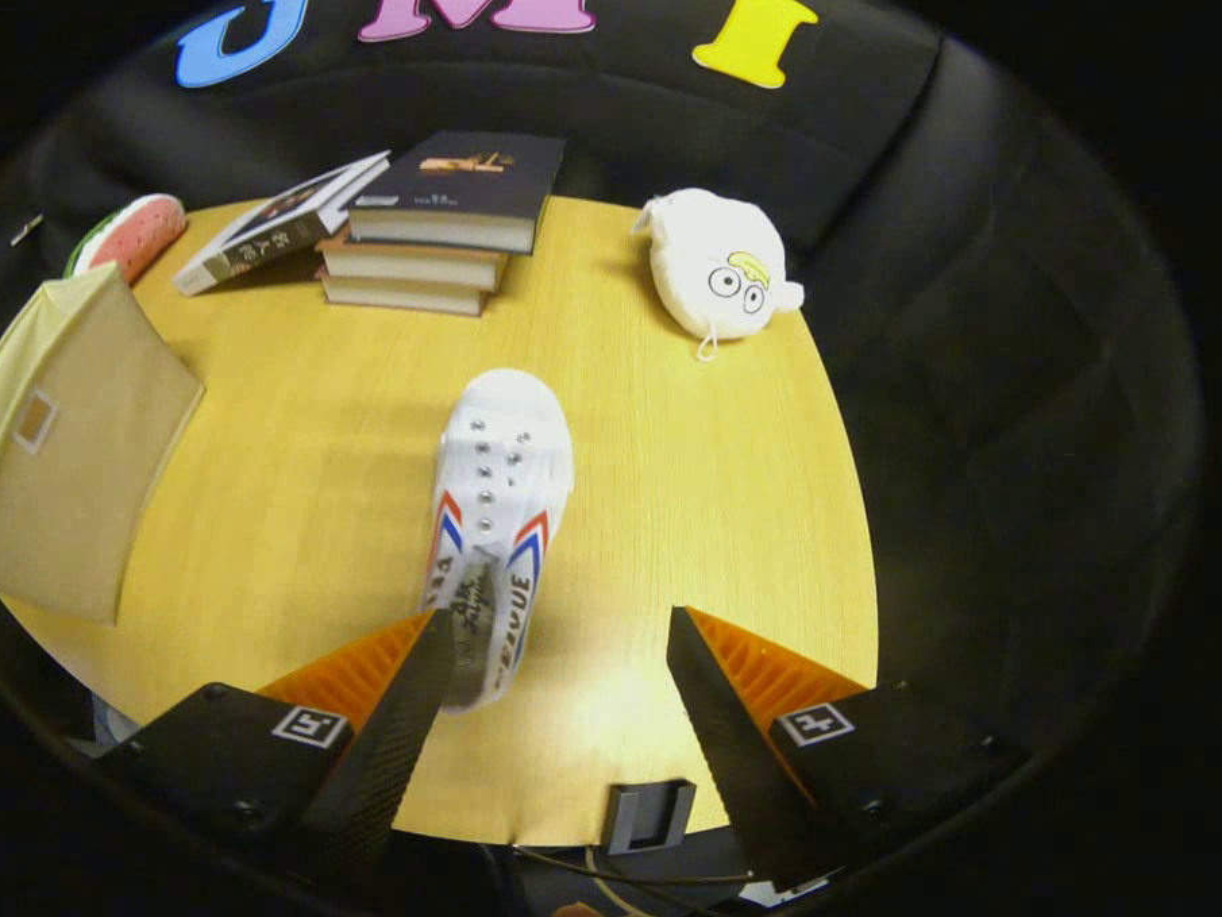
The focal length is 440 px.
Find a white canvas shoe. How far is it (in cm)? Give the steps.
Pixel: (497, 486)
Edge pixels: (432, 536), (549, 549)
Apparent size = √((549 - 432)² + (549 - 536)²) = 118 px
True size ≈ 6.6 cm
Depth = focal length × true size / apparent size = 440 × 6.6 / 118 = 24.6 cm
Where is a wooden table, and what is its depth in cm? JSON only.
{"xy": [719, 486], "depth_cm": 32.5}
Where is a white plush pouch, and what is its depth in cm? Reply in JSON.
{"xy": [719, 264], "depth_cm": 34.7}
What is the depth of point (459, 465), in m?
0.26
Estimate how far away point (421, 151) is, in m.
0.36
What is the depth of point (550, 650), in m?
0.26
